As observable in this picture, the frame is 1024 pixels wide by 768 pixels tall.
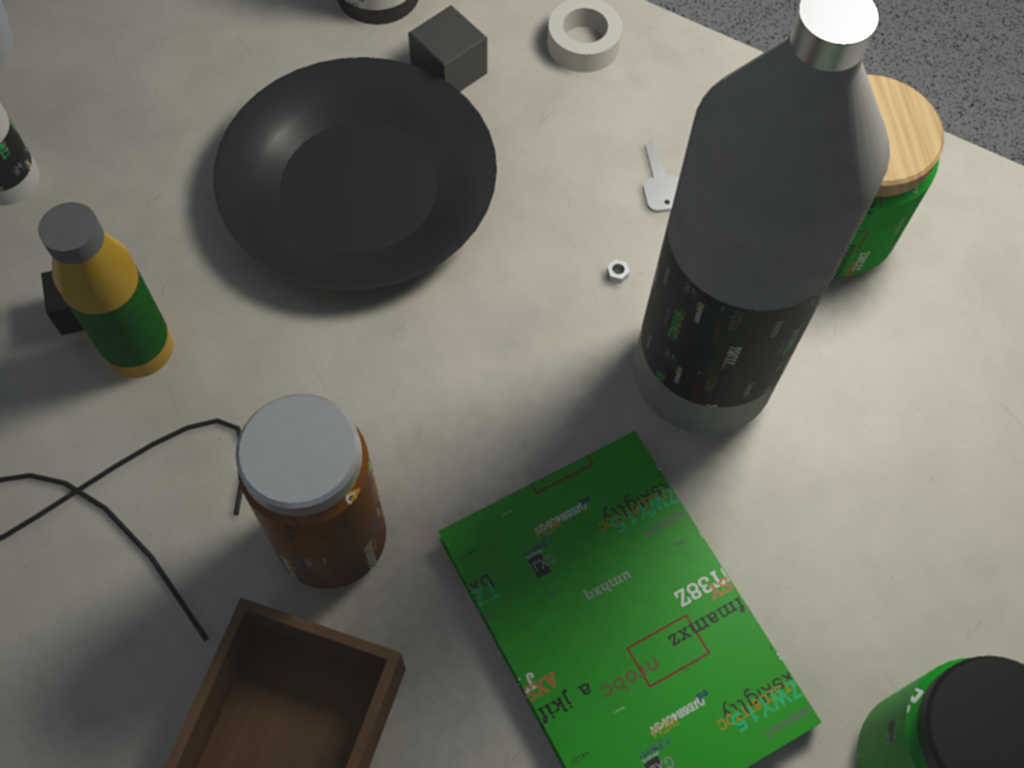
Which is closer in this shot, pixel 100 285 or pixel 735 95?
pixel 735 95

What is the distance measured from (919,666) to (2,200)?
0.64 metres

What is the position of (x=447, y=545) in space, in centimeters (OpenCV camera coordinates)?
(-3.7, 9.1, 66.3)

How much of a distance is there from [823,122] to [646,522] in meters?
0.27

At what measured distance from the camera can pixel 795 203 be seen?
49.7cm

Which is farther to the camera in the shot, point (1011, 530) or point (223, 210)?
point (223, 210)

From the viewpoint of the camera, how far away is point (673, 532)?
0.67m

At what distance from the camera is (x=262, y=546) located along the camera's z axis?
0.68 meters

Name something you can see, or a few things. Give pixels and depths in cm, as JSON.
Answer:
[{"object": "jar", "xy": [312, 489], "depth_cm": 54.7}]

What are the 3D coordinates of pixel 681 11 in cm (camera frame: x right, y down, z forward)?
(25.2, -55.3, 174.0)

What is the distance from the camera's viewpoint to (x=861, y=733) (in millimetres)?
627

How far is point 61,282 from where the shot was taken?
629mm

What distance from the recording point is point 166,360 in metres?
0.72

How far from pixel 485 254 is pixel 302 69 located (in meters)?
0.18

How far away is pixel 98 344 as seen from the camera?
68.5 centimetres

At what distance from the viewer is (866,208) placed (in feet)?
1.71

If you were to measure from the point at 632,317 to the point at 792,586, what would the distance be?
0.19m

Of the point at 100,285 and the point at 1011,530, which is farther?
the point at 1011,530
